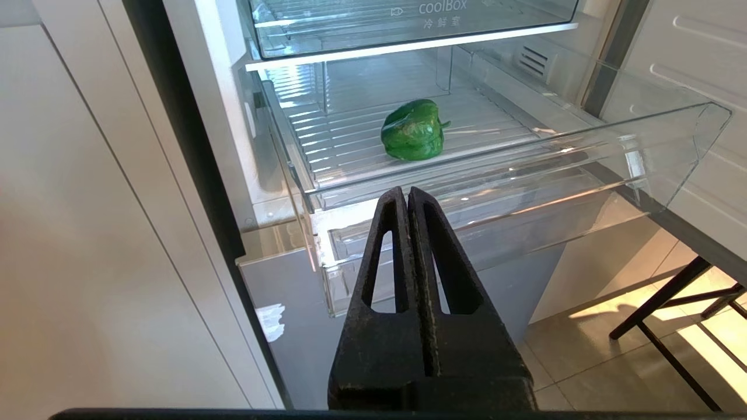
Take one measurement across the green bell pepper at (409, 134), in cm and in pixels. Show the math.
Real size ≈ 8.3 cm
Edges: (384, 146), (440, 121)
Size in pixels = √((440 − 384)² + (146 − 121)²) = 61 px
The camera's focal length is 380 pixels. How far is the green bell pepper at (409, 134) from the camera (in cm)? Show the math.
Depth = focal length × real size / size in pixels = 380 × 8.3 / 61 = 51.7 cm
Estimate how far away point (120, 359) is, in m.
0.649
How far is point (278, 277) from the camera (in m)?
0.529
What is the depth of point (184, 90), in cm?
44.0
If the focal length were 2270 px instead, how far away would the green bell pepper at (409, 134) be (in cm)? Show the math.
Depth = focal length × real size / size in pixels = 2270 × 8.3 / 61 = 308.9 cm
